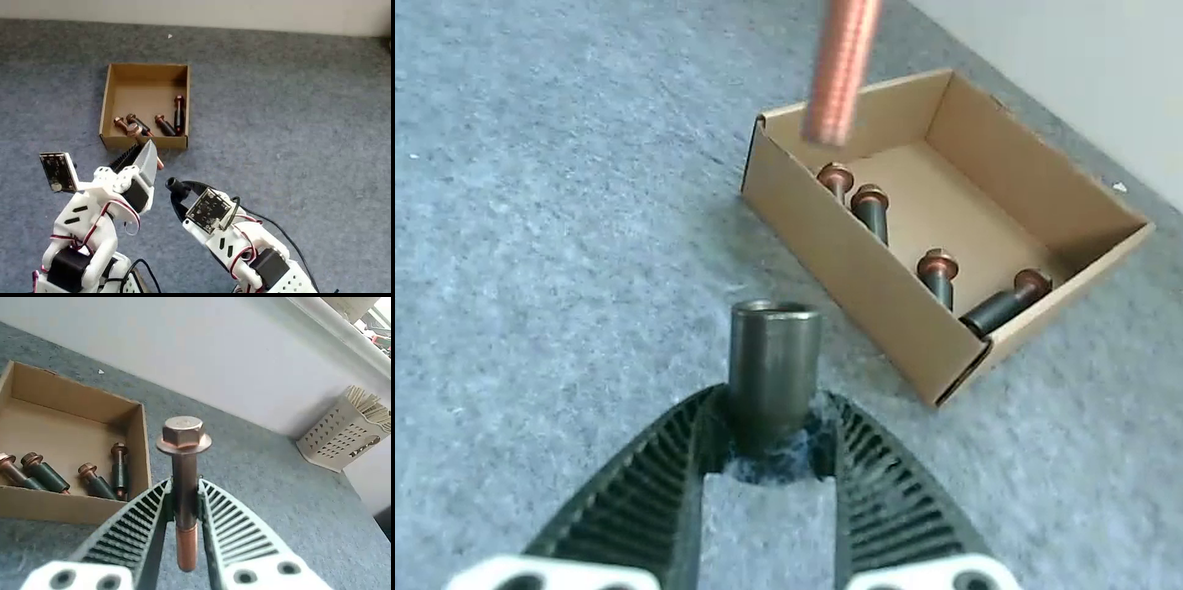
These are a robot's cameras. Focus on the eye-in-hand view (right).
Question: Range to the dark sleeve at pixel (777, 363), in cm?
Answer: The dark sleeve at pixel (777, 363) has a depth from the camera of 10.3 centimeters.

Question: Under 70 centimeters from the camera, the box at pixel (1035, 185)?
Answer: Yep

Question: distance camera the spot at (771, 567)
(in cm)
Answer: In this image, the depth of the spot at (771, 567) is roughly 18.7 centimeters.

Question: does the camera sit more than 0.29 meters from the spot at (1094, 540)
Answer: Nope

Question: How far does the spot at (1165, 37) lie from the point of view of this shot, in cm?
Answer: The spot at (1165, 37) lies at roughly 37.7 centimeters from the camera.

